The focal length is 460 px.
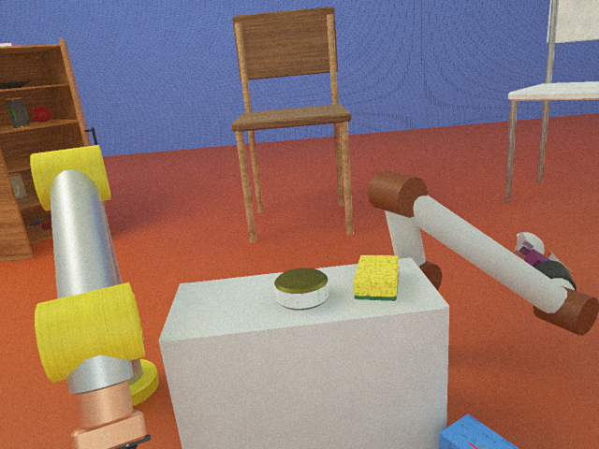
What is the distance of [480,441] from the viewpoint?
67.8cm

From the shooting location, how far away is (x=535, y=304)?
34.81 inches

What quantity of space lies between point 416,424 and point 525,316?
0.56 metres

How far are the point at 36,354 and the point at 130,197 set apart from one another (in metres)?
1.57

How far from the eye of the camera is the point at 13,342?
1238 mm

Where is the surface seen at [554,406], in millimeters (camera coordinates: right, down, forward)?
(475, 339, 855)

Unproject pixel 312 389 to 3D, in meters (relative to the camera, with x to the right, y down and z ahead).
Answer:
(0.019, 0.251, 0.696)

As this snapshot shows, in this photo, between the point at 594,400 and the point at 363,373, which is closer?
the point at 363,373

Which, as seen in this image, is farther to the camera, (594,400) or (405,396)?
(594,400)

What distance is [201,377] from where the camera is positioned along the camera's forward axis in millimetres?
674

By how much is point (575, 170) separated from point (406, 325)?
84.76 inches

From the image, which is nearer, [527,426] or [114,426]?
[114,426]

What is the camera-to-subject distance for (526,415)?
2.754ft

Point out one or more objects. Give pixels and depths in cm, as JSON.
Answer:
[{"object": "can", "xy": [301, 288], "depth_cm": 69.0}, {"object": "sponge", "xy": [376, 278], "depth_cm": 70.5}]

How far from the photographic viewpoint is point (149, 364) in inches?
40.63

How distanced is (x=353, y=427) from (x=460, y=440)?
0.528 ft

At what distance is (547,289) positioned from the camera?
86.4 centimetres

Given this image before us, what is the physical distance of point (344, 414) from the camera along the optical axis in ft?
2.35
